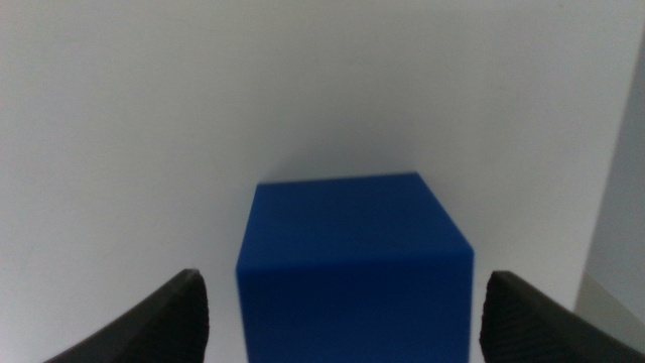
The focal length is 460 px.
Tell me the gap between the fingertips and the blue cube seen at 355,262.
1.6 centimeters.

